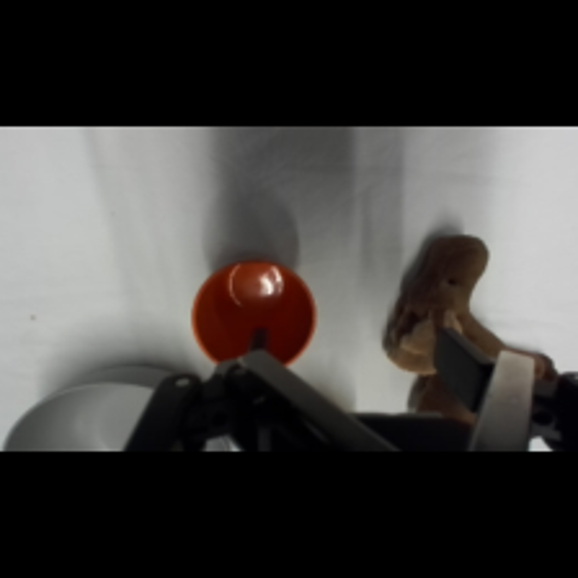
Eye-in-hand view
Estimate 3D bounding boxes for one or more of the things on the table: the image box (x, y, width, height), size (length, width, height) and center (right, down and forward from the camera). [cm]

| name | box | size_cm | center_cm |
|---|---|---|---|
| orange bowl | [191, 261, 126, 103] | [8.3, 6.1, 7.0] | [-2.5, 1.5, 24.4] |

